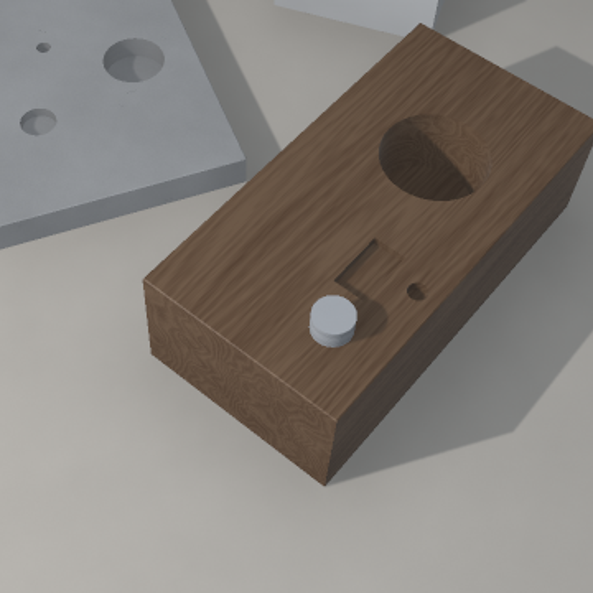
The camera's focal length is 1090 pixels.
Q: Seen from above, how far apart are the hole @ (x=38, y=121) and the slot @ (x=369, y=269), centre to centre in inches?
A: approximately 7 inches
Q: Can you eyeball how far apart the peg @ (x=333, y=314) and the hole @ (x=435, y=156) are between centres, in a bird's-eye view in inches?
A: approximately 4 inches
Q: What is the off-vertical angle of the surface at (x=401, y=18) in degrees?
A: approximately 0 degrees
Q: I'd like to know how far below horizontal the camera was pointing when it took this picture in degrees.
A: approximately 57 degrees
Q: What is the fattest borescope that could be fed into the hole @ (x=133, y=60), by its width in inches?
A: approximately 1 inch
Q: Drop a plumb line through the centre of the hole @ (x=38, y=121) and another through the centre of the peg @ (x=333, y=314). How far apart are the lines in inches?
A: approximately 7 inches
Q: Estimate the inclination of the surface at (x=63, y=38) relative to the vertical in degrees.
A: approximately 90 degrees
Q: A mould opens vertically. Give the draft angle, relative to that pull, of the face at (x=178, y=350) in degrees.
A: approximately 0 degrees
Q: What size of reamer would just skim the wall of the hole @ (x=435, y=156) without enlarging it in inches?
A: approximately 2 inches
